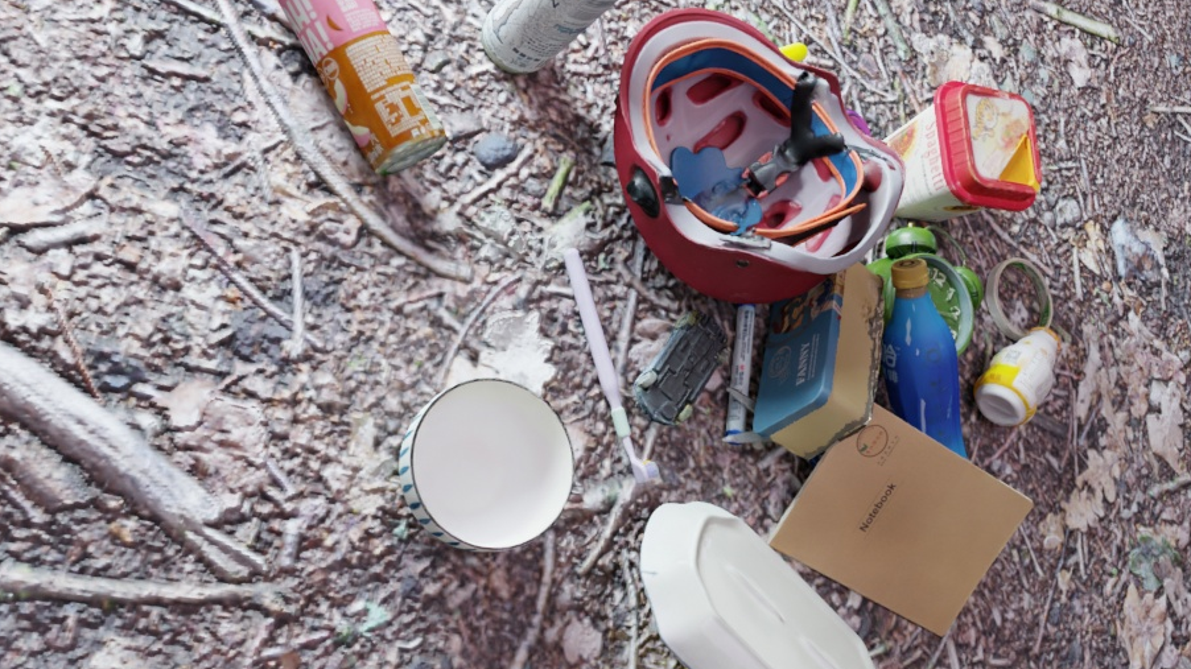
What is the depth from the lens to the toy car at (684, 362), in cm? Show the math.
Opposite edges: (715, 322), (645, 418)
Real size parallel to the image plane ≈ 9.4 cm
Size in pixels = sqrt((715 - 645)^2 + (418 - 322)^2) = 119 px
Focal length ≈ 1210 px
Distance from the camera = focal length * real size / size in pixels = 1210 * 9.4 / 119 = 95.6 cm
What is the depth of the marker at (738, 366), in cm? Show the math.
Opposite edges: (744, 304), (736, 444)
Real size parallel to the image plane ≈ 11.7 cm
Size in pixels = sqrt((744 - 736)^2 + (444 - 304)^2) = 140 px
Distance from the camera = focal length * real size / size in pixels = 1210 * 11.7 / 140 = 101.1 cm
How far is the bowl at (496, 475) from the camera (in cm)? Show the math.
Opposite edges: (398, 464), (574, 464)
Real size parallel to the image plane ≈ 12.0 cm
Size in pixels = 574 - 398 = 176 px
Distance from the camera = focal length * real size / size in pixels = 1210 * 12.0 / 176 = 82.5 cm
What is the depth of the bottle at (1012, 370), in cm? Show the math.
Opposite edges: (1051, 328), (990, 421)
Real size parallel to the image plane ≈ 10.7 cm
Size in pixels = sqrt((1051 - 990)^2 + (421 - 328)^2) = 111 px
Distance from the camera = focal length * real size / size in pixels = 1210 * 10.7 / 111 = 116.6 cm
